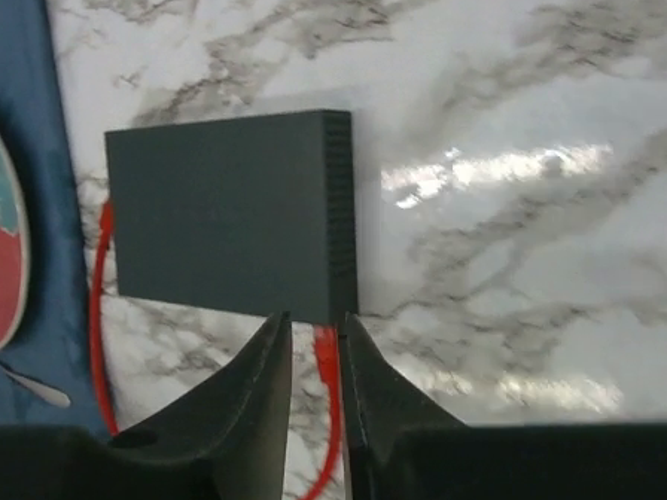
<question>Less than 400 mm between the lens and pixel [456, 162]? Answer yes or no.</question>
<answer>yes</answer>
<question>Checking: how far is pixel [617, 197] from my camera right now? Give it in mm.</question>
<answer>218 mm.</answer>
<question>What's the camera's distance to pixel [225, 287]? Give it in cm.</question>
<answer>Maybe 30.5 cm.</answer>
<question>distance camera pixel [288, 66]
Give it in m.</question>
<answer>Maybe 0.293 m.</answer>
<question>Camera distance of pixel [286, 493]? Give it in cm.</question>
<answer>33.6 cm or so.</answer>
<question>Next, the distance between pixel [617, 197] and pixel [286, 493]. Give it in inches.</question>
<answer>Roughly 9.4 in in a straight line.</answer>
